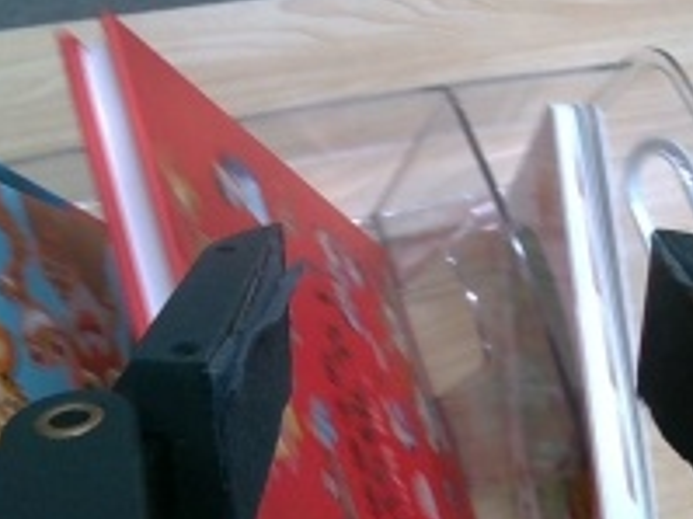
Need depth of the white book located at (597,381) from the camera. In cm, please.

about 24.0 centimetres

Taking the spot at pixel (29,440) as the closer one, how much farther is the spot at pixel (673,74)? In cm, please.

about 20.3 centimetres

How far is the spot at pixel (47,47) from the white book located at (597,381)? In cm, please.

about 30.9 centimetres

